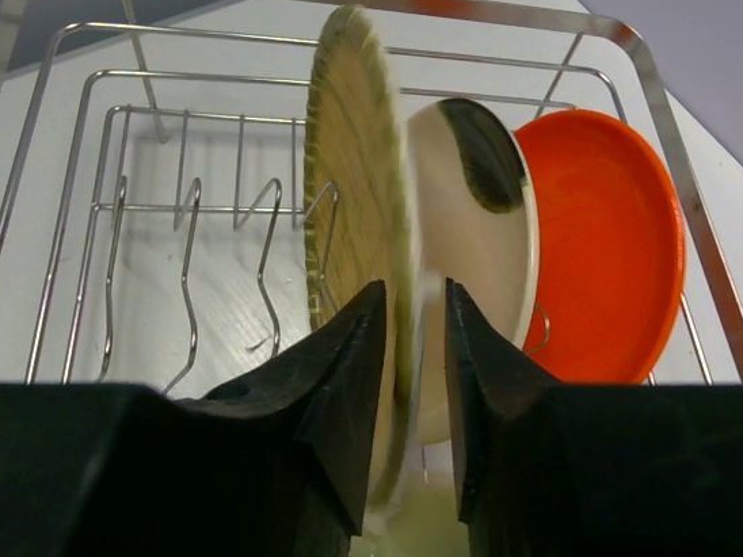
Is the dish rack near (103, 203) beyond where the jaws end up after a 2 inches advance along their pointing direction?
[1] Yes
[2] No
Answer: [1]
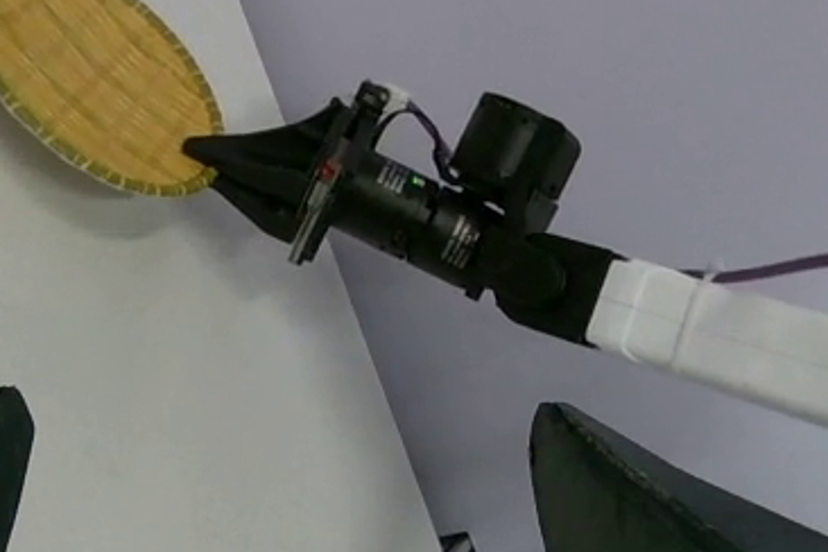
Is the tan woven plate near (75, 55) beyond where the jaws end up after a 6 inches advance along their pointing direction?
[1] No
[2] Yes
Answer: [2]
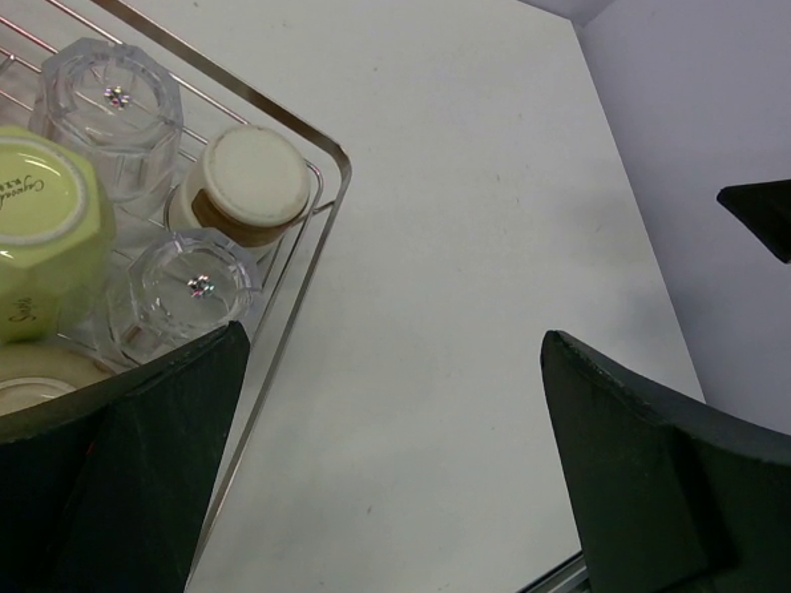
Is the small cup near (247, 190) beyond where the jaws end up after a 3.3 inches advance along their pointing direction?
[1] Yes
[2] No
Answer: [1]
